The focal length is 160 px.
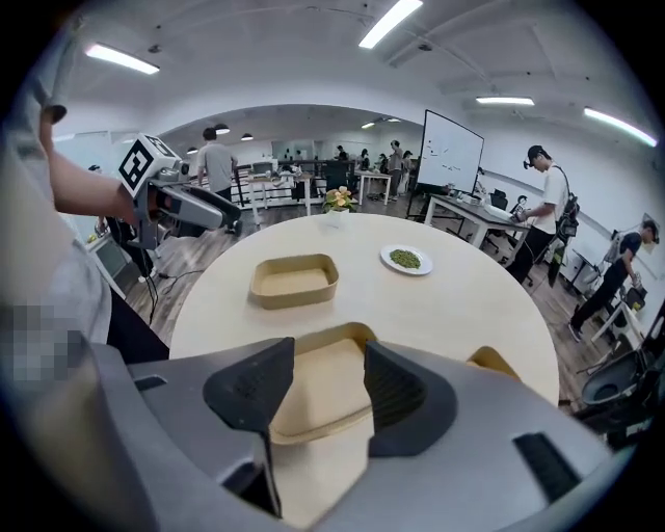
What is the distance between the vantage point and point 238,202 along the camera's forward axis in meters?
3.311

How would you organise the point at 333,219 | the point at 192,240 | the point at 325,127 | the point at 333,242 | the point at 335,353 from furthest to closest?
1. the point at 325,127
2. the point at 192,240
3. the point at 333,219
4. the point at 333,242
5. the point at 335,353

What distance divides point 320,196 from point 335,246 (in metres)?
3.518

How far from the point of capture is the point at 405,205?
395.9cm

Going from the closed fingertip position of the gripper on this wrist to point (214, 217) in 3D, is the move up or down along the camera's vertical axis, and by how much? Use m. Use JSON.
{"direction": "up", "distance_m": 0.112}

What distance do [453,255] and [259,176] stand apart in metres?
2.758

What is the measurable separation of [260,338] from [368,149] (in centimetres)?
578.8

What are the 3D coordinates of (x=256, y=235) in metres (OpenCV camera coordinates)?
(-0.287, -0.108, 0.553)

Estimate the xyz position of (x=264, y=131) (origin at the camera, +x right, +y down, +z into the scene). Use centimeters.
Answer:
(-194.2, -380.2, 350.1)

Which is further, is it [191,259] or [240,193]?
[240,193]

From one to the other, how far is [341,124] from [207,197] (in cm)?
540.5

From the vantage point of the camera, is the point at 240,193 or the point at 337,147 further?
the point at 337,147

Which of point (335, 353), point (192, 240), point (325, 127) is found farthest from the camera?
point (325, 127)

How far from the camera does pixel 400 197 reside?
4.324 meters

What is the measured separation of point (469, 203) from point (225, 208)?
2.184 metres

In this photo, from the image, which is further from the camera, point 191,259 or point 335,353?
point 191,259

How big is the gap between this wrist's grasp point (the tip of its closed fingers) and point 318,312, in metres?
0.188

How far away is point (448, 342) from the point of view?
233 mm

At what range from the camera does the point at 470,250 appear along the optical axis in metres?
0.522

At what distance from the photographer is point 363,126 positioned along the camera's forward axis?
12.830 ft

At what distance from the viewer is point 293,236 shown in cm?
55.4

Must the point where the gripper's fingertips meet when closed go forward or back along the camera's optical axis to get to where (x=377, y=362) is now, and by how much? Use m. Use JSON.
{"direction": "back", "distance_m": 0.030}

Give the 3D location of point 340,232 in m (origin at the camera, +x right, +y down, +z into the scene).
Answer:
(0.031, -0.122, 0.592)

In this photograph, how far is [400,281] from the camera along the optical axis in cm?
37.1

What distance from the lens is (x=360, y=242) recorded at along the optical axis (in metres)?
0.526

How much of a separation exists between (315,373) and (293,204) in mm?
3733

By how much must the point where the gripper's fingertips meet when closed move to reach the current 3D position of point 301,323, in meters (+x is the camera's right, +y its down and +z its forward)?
(-0.047, 0.054, 0.162)
